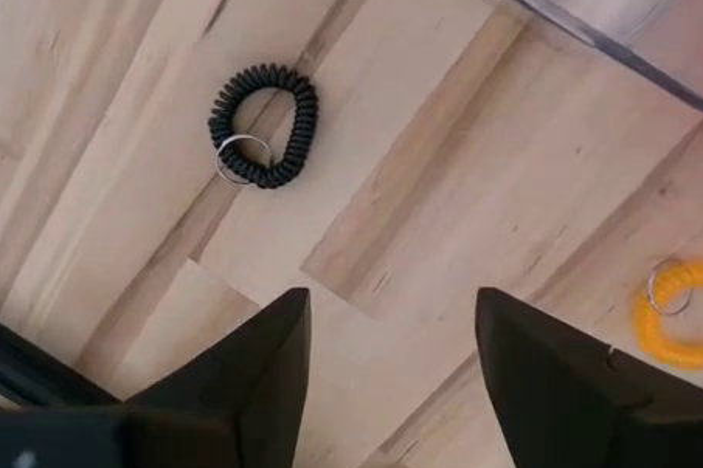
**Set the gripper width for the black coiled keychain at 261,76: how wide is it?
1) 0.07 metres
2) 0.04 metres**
2

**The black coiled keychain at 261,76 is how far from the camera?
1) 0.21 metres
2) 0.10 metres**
1

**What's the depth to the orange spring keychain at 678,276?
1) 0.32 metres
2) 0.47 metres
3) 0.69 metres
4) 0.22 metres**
4

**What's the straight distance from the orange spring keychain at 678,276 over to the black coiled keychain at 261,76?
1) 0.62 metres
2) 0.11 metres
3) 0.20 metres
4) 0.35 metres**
3

